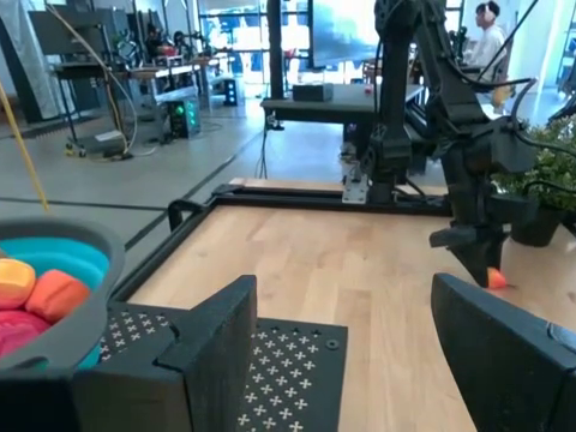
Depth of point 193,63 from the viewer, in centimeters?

546.5 centimeters

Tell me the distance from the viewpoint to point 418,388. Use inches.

15.8 inches

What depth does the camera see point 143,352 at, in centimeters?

6.4 centimeters

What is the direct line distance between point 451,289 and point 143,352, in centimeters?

6.9 centimeters

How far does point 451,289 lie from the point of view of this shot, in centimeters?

9.1 centimeters

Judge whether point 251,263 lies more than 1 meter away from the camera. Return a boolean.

false

